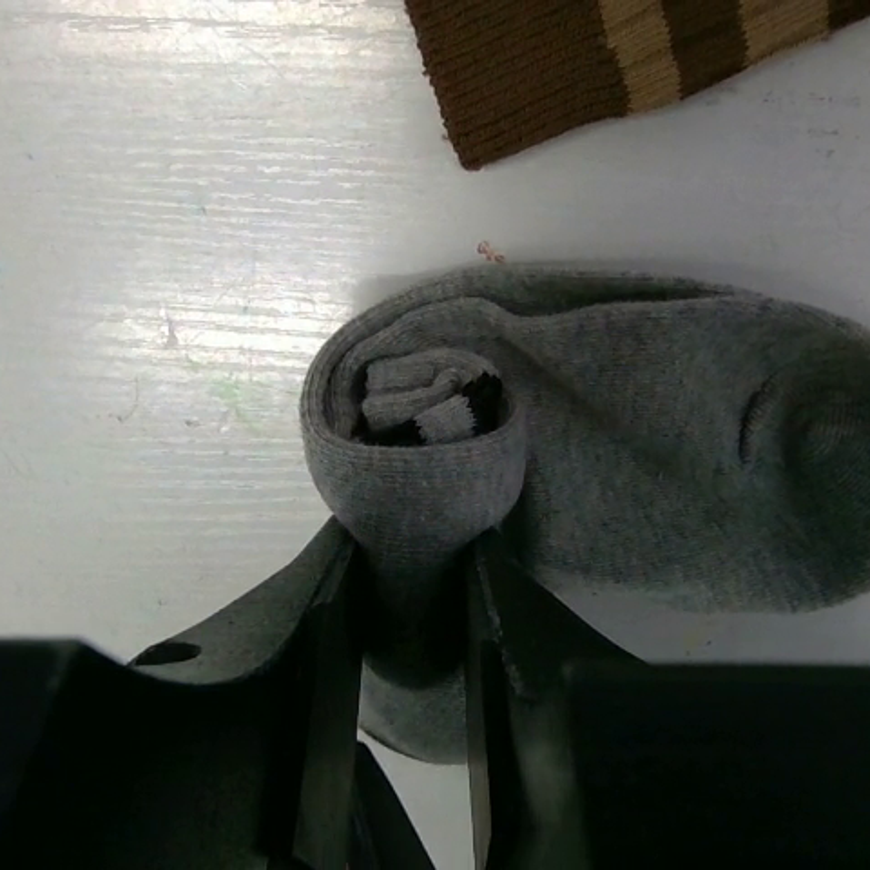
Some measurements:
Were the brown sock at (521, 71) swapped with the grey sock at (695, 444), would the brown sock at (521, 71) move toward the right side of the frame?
yes
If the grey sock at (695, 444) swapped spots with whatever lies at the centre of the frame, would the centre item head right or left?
right
